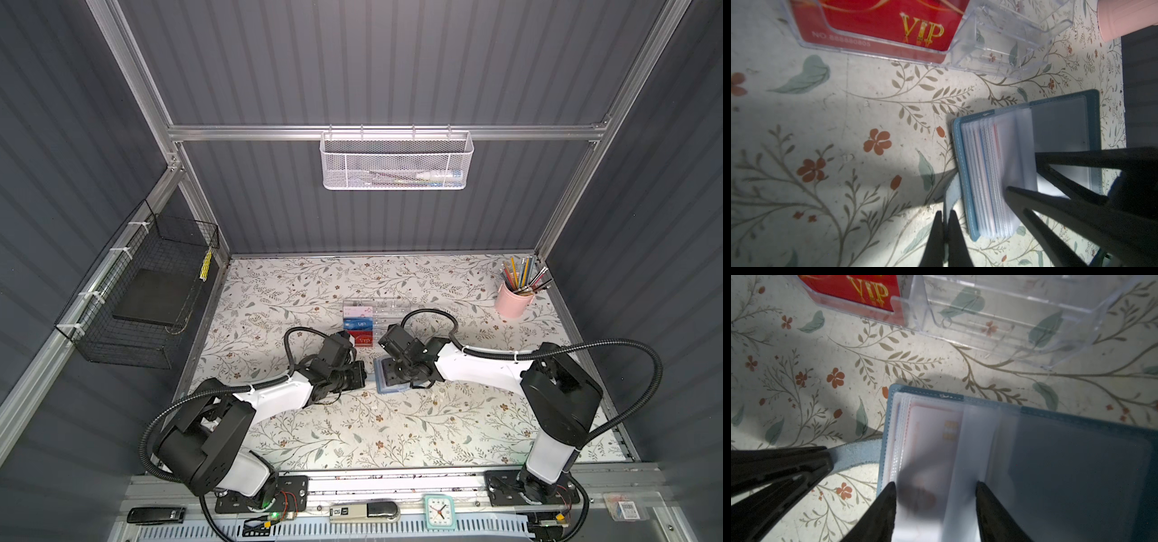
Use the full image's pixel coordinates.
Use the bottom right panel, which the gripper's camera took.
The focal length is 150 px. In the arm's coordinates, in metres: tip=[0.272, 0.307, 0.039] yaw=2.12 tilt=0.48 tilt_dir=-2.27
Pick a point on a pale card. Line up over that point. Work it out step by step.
Pale card: pixel (934, 437)
Spot straight below the gripper: (935, 490)
Error right in the image: about 0.001 m
Error up in the image: about 0.034 m
Image right, in the arm's axes = (cos(yaw), sin(yaw)) = (cos(2.12), sin(2.12)) = (-0.522, 0.853)
Image up, in the arm's axes = (-sin(yaw), cos(yaw)) = (-0.853, -0.522)
Move = error right * image right + error up * image up = 0.001 * (-0.522, 0.853) + 0.034 * (-0.853, -0.522) = (-0.030, -0.017) m
Target = tip + move = (0.272, 0.307) + (-0.030, -0.017) = (0.242, 0.290) m
Length of the move = sqrt((-0.030)^2 + (-0.017)^2) = 0.034 m
Lined up before the move (within 0.02 m)? 0.034 >= 0.02, so no
